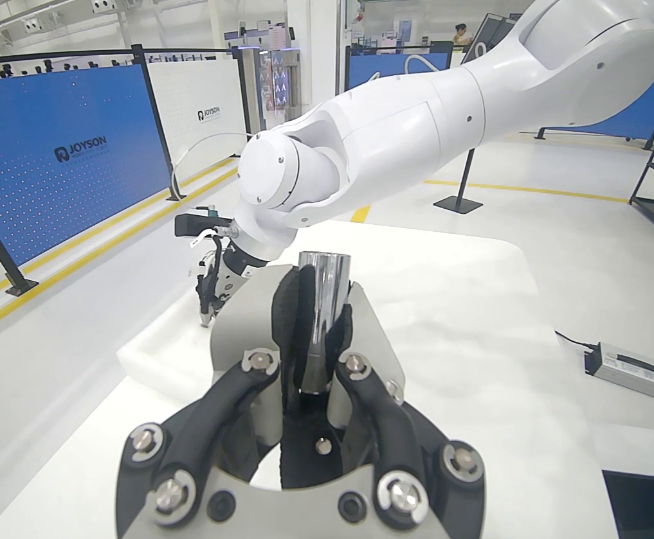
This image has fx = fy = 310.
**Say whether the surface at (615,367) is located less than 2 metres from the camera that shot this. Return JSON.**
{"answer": true}

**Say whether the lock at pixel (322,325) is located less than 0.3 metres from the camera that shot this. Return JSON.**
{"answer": true}

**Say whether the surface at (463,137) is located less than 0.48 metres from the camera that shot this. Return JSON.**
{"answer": true}

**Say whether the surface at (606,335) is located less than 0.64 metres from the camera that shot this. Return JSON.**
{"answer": false}

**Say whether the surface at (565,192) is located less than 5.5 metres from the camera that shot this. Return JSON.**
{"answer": true}

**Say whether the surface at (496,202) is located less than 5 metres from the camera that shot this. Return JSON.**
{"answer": true}

